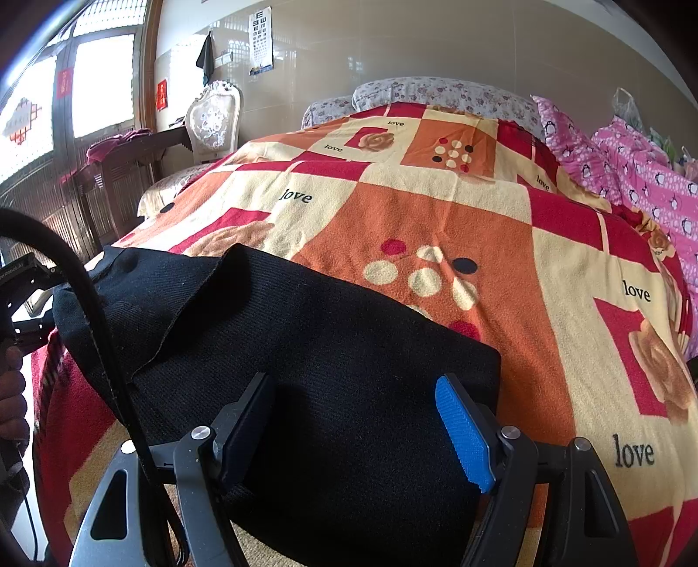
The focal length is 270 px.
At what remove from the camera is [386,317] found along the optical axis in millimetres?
133

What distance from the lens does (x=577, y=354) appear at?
151 mm

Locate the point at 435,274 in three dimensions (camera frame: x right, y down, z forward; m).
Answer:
(0.073, -0.029, 0.225)

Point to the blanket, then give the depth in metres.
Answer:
[436,209], 0.312 metres

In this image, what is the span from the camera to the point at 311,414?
103 millimetres

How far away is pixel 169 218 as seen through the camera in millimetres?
372

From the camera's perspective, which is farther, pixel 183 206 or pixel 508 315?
pixel 183 206

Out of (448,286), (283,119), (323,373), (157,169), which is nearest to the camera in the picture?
(323,373)

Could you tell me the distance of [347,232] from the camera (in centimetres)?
29.0

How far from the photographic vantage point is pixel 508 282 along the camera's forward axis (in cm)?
22.3

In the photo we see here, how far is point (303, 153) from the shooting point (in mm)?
636

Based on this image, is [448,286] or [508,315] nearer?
[508,315]

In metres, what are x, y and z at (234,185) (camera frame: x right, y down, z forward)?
(-0.206, -0.215, 0.402)

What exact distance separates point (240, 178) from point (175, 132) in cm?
154.8

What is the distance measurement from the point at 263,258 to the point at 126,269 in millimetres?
197

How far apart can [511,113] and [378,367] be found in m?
1.09

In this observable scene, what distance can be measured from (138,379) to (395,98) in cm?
114.3

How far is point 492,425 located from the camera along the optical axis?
0.07 meters
